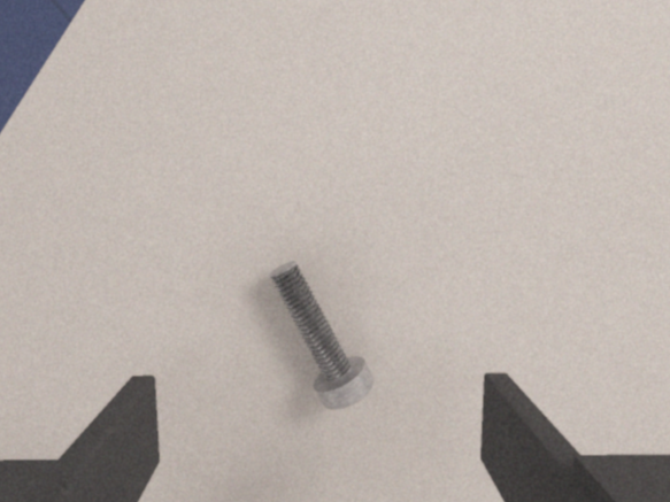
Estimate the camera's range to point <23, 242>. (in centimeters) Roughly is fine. 16 cm
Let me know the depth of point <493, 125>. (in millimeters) 168 mm
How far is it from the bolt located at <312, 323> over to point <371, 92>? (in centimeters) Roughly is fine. 8 cm
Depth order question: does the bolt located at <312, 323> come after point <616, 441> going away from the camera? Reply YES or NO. NO
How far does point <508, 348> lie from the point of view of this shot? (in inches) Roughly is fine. 7 in
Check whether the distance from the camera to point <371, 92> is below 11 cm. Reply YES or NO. NO
